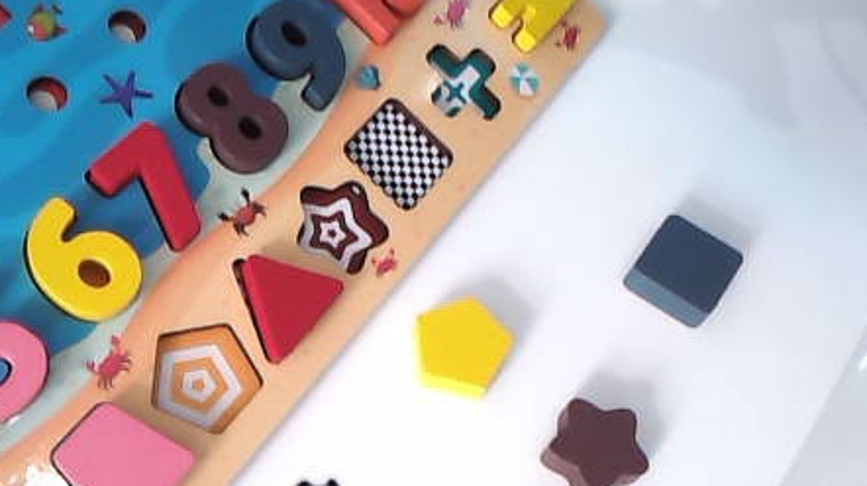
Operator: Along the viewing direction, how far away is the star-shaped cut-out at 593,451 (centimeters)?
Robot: ~30.6 cm.
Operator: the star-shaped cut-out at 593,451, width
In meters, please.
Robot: ~0.033 m.
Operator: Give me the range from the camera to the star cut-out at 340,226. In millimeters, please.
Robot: ~322 mm.
